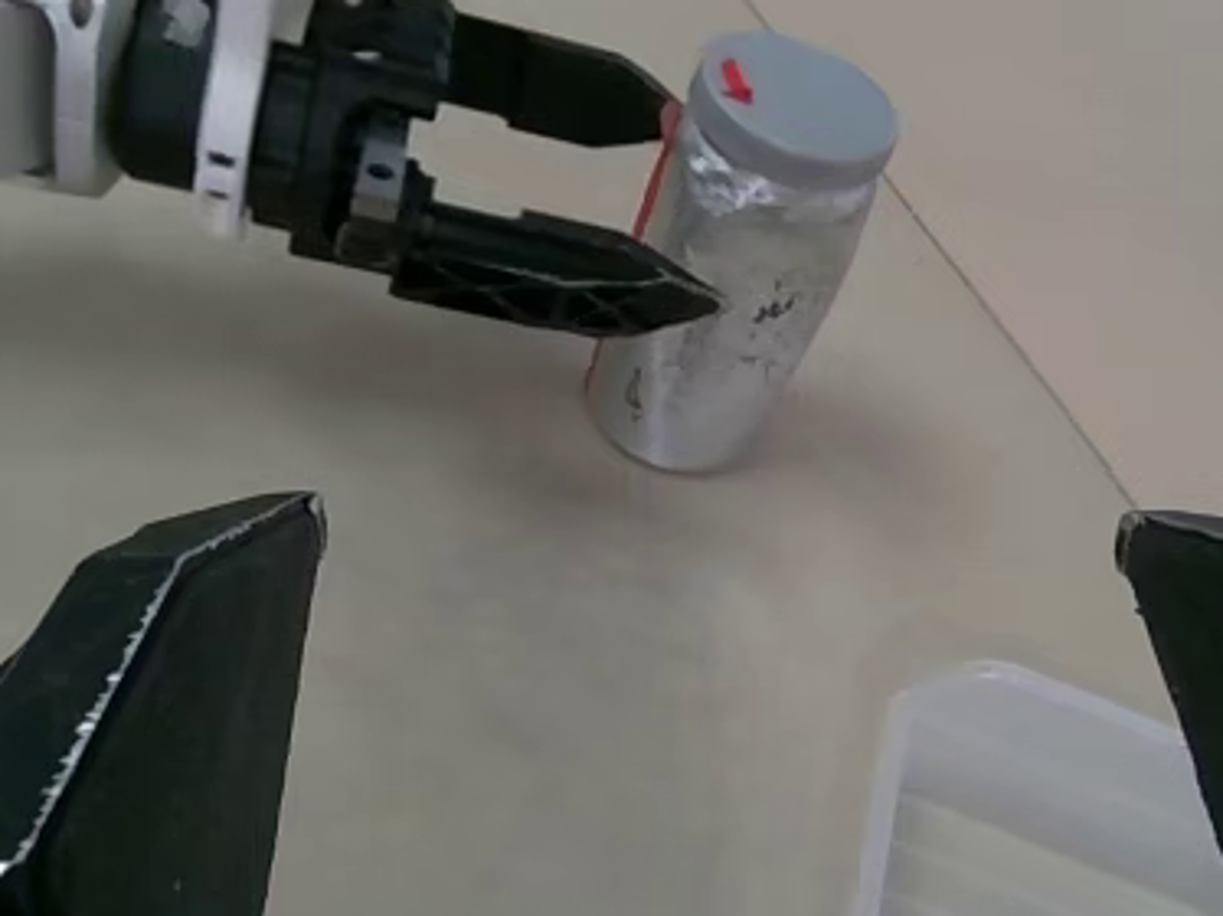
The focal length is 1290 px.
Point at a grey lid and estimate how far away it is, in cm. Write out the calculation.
Pixel: (792, 116)
Opposite edges: (694, 76), (890, 150)
Apparent span = √((890 - 694)² + (150 - 76)²) = 210 px
Real span ≈ 4.9 cm
Distance from the camera = focal length × real span / apparent span = 1290 × 4.9 / 210 = 30.1 cm
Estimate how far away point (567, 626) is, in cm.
31.2
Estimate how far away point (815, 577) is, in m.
0.344
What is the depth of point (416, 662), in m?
0.294
